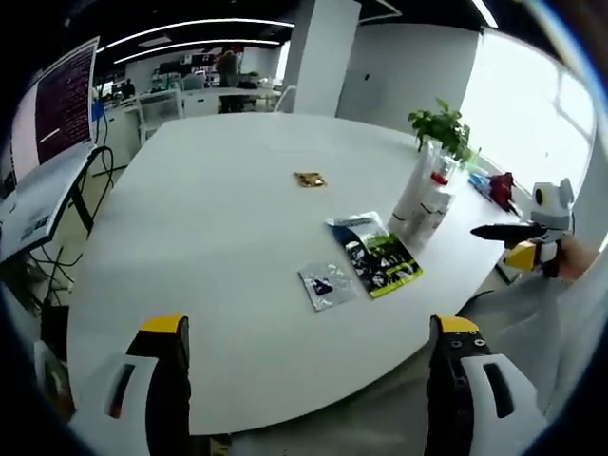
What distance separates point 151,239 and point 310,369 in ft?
0.954

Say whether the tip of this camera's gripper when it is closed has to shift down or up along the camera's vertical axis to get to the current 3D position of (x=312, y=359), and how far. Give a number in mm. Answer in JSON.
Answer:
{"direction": "down", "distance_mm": 88}

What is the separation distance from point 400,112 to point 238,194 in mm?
2913

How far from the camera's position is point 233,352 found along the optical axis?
6.65 inches

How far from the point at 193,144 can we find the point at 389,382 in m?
0.735

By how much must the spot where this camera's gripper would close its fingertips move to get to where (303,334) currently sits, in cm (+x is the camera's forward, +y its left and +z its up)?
(7.6, 0.3, -6.7)

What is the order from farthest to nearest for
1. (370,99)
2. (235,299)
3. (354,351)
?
(370,99), (235,299), (354,351)

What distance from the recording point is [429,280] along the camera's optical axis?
28.5 cm

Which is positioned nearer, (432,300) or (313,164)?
(432,300)

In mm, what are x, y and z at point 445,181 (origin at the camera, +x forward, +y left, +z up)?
(295, -245, 83)

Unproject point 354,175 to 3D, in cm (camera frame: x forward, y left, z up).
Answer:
(51.6, -12.3, 14.1)

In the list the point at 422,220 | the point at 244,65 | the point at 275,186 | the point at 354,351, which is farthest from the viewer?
the point at 244,65

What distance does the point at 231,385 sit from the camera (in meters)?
0.142

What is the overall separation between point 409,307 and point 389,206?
248 millimetres

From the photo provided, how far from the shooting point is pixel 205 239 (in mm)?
272

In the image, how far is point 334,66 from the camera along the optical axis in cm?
219.1

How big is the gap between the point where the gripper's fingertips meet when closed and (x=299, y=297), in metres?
0.116

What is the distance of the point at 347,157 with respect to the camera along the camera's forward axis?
61.0cm

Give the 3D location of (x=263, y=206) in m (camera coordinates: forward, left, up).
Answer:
(0.352, 0.080, 0.038)

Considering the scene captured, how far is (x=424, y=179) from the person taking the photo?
0.283 meters

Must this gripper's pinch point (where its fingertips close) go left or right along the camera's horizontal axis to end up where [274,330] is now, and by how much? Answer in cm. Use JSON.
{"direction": "left", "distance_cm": 3.5}

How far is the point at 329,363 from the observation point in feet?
0.586

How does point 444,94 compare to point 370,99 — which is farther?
point 370,99

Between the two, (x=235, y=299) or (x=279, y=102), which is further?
(x=279, y=102)

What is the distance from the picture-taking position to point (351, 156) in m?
0.622

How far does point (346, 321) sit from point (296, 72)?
9.857 feet

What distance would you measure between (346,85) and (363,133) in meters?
2.922
